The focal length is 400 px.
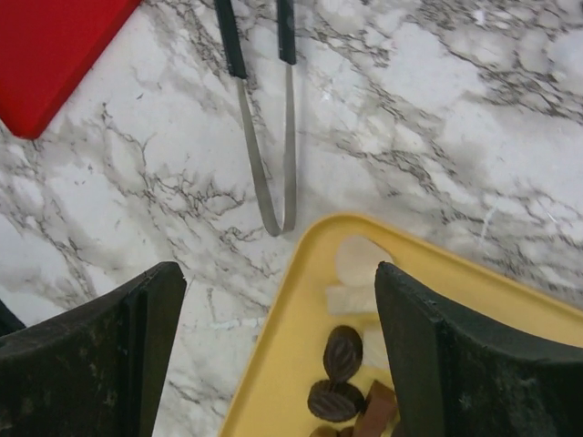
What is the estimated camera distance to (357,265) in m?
0.239

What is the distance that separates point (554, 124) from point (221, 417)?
0.973 ft

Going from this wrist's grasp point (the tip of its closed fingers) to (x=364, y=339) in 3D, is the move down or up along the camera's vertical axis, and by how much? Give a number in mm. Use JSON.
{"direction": "down", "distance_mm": 55}

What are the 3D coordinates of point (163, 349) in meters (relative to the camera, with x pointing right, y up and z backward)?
(-0.041, -0.042, -0.127)

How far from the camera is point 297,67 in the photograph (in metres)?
0.265

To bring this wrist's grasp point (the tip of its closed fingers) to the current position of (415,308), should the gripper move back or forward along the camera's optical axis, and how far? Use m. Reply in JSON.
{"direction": "back", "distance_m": 0.051}

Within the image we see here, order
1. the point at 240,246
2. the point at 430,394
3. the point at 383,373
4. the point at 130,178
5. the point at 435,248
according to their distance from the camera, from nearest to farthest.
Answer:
the point at 430,394, the point at 435,248, the point at 383,373, the point at 240,246, the point at 130,178

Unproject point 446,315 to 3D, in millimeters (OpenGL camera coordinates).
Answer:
(36, -23, -92)

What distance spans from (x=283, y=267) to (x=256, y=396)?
0.098 meters

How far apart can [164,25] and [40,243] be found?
22.0 cm

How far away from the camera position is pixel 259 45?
0.895 ft

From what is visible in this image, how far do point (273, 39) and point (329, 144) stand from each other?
82 millimetres

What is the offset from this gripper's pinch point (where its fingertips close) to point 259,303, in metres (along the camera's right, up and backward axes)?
(-0.018, -0.041, -0.134)

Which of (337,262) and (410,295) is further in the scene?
(337,262)

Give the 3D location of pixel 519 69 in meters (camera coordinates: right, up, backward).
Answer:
(0.129, 0.084, -0.222)

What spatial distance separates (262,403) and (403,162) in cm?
19.5

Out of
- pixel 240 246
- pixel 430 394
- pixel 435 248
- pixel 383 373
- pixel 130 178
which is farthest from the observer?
pixel 130 178

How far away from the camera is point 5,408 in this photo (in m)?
0.058

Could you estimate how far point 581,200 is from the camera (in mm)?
215

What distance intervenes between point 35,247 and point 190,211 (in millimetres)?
169

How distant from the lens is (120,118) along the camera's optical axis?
1.033 ft

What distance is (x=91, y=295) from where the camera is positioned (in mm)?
336

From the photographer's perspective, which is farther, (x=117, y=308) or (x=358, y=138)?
(x=358, y=138)

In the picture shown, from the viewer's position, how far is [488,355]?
0.064 m

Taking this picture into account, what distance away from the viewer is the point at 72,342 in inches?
3.03

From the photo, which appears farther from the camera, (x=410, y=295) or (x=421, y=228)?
(x=421, y=228)

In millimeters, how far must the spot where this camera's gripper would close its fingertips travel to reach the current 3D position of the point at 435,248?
119
